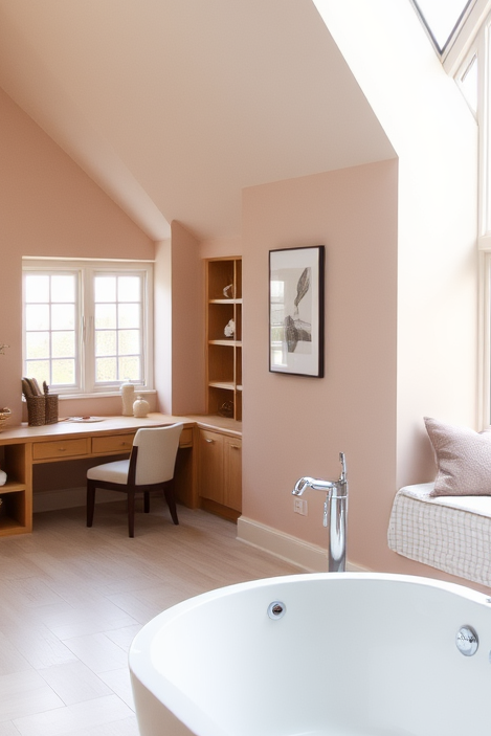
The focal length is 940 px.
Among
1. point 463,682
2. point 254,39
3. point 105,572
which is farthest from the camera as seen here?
point 105,572

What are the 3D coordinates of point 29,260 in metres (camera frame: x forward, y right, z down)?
(6.69, -1.48, -0.76)

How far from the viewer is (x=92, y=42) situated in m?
5.08

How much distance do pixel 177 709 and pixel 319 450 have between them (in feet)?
9.02

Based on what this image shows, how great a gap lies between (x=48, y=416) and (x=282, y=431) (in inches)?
79.0

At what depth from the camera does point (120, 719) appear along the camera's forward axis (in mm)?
3564

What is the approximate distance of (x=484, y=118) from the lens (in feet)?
14.2

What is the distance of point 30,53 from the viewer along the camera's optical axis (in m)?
5.66

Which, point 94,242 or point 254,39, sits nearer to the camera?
point 254,39

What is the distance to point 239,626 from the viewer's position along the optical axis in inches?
122

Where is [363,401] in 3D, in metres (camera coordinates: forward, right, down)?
(4.52, 0.57, 0.16)

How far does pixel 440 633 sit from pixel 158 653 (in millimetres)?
929

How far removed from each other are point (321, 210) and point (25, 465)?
2.62 m

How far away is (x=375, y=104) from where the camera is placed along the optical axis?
404cm

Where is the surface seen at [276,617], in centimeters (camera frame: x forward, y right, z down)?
(319, 11, 83)

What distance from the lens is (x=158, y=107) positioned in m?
5.24

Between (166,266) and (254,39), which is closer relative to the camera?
(254,39)

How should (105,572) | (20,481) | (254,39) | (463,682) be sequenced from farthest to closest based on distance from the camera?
(20,481) > (105,572) > (254,39) > (463,682)

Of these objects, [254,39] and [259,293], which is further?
[259,293]

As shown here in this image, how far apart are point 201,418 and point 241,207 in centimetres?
167

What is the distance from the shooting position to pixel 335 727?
3.19 metres

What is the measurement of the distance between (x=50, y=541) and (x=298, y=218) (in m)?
2.56

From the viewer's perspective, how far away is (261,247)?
5.35 m
